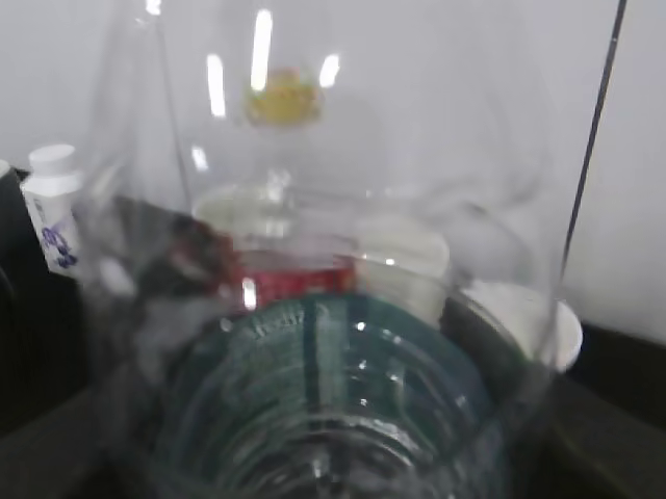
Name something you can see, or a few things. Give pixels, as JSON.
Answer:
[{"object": "cestbon", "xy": [324, 344]}]

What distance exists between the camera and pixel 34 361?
1.240ft
